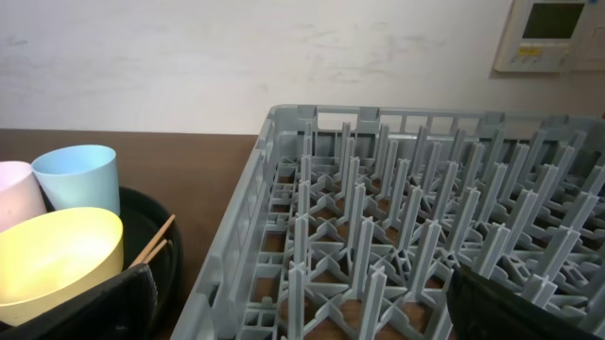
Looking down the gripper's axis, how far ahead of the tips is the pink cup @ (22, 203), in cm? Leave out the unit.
18.6

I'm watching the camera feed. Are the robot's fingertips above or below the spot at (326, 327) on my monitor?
above

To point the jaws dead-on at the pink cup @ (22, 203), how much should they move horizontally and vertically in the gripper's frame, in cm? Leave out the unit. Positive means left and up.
(27.6, -8.5)

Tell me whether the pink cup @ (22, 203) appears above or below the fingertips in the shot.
above

